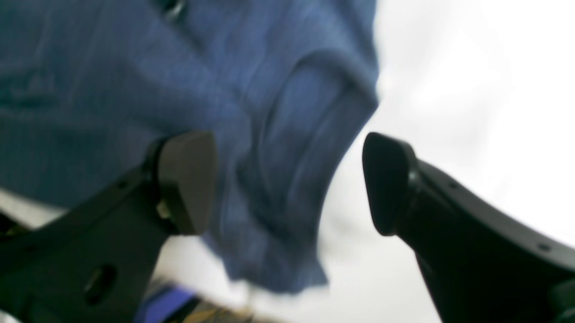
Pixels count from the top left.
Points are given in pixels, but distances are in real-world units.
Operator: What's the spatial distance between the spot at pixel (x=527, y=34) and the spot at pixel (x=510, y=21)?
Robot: 1.8 cm.
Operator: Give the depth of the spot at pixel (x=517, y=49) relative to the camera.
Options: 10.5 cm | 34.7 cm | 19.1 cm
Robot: 19.1 cm
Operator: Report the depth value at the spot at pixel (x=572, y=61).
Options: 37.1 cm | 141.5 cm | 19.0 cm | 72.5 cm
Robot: 19.0 cm
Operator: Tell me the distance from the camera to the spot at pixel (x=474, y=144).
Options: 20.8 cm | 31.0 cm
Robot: 20.8 cm
